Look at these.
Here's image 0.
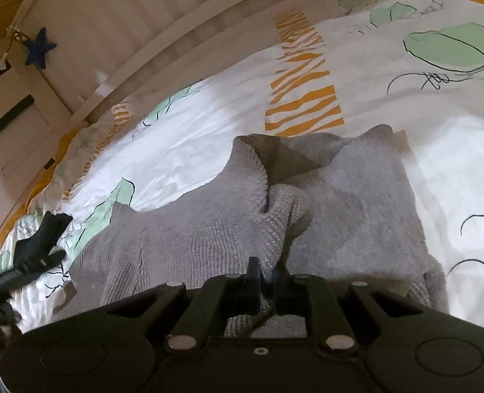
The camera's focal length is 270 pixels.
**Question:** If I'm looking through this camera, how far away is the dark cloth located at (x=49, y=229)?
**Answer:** 59.1 centimetres

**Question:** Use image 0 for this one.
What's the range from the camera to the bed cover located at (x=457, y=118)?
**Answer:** 15.3 centimetres

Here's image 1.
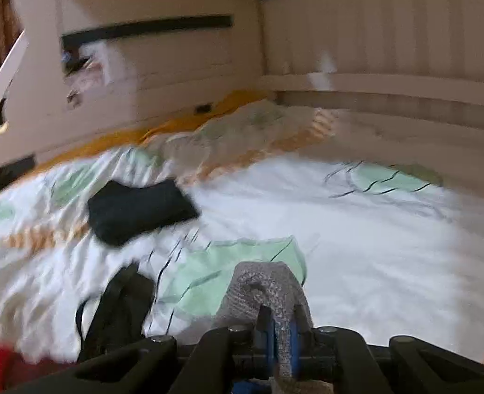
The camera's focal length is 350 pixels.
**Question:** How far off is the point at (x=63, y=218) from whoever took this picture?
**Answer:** 80.9 centimetres

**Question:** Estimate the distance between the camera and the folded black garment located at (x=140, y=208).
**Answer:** 73.7 centimetres

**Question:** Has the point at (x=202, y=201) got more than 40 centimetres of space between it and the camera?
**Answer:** yes

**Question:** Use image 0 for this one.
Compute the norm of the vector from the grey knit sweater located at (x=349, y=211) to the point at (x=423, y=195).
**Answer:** 5.4 centimetres

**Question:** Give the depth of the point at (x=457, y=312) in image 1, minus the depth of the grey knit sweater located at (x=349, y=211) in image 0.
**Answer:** 21.1 centimetres

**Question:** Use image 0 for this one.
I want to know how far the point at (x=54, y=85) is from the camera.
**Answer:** 119.0 centimetres

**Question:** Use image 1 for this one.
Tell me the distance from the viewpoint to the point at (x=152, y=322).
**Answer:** 44.5 centimetres

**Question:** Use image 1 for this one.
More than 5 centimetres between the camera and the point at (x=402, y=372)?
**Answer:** yes

